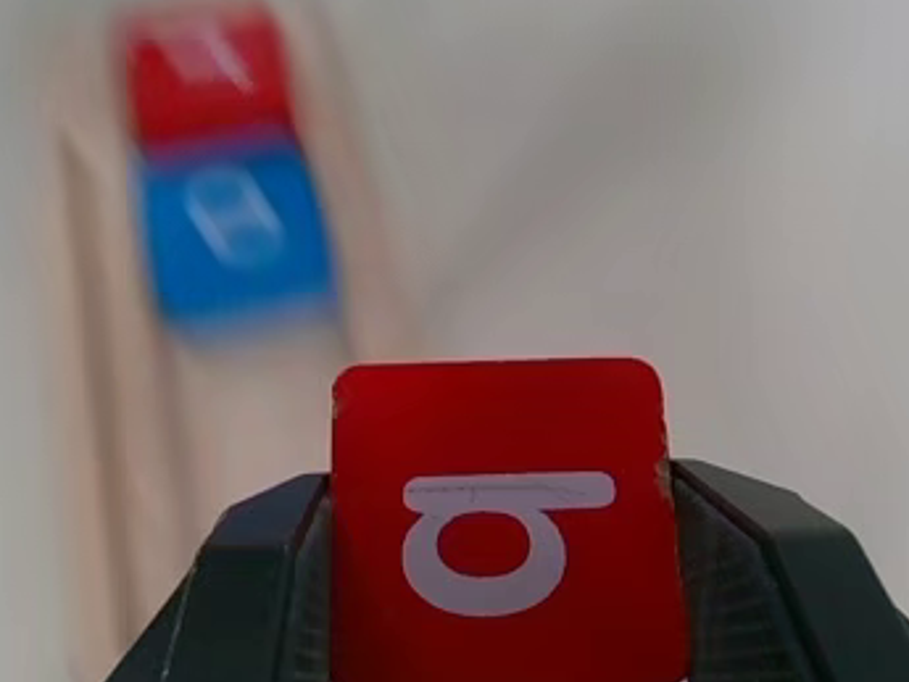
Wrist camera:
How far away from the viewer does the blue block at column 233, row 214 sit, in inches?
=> 8.2 inches.
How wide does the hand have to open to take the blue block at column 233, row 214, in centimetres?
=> 3.5 centimetres.
